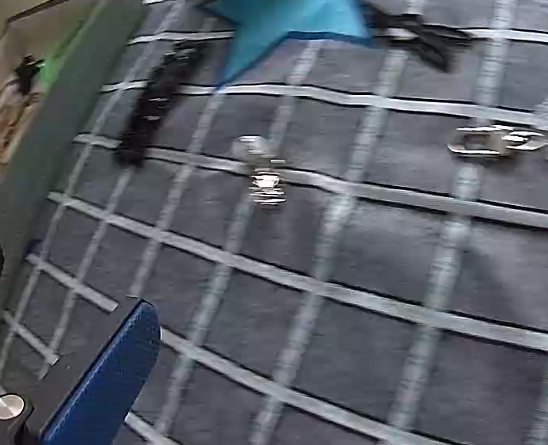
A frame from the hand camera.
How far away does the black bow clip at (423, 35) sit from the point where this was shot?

19.0 centimetres

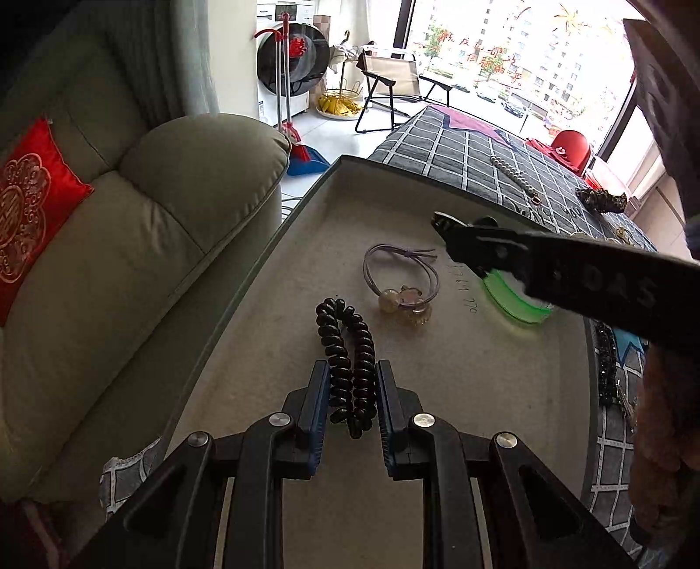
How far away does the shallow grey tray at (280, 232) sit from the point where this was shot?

14.7 centimetres

